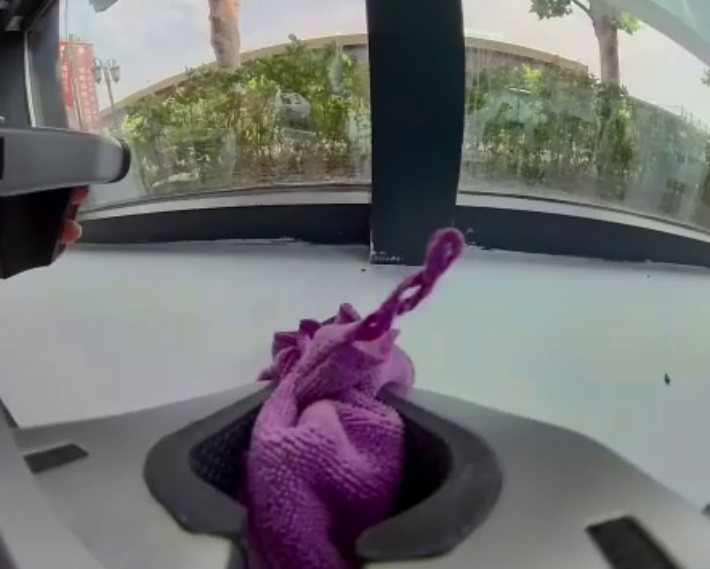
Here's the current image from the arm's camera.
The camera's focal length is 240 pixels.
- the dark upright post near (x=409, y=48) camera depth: 134mm
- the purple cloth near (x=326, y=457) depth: 64mm
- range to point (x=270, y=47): 224mm
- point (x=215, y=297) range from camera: 208mm
